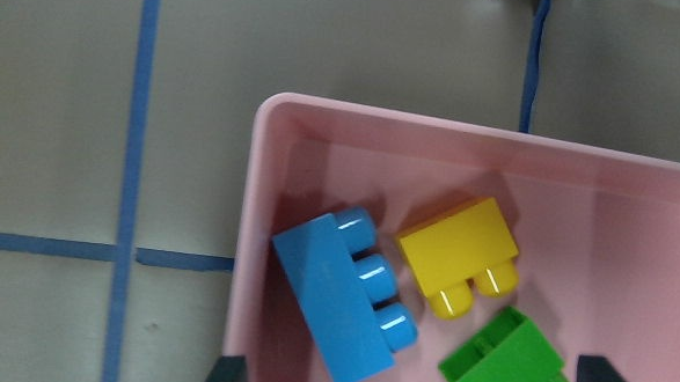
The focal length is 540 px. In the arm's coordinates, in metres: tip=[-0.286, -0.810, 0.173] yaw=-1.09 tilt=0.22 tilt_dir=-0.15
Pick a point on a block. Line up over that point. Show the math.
Block: pixel (338, 288)
Going straight down, the gripper lands at: (364, 286)
Error right in the image ≈ -0.015 m
Error up in the image ≈ 0.000 m
Image right, in the arm's axes = (cos(yaw), sin(yaw)) = (cos(-1.09), sin(-1.09)) = (0.462, -0.887)
Image up, in the arm's axes = (-sin(yaw), cos(yaw)) = (0.887, 0.462)
Move = error right × image right + error up × image up = -0.015 × (0.462, -0.887) + 0.000 × (0.887, 0.462) = (-0.007, 0.013) m
Target = tip + move = (-0.286, -0.810) + (-0.007, 0.013) = (-0.293, -0.797) m
Length of the move = √((-0.007)² + 0.013²) = 0.015 m
Lined up to begin with (within 0.02 m)? 0.015 < 0.02, so yes
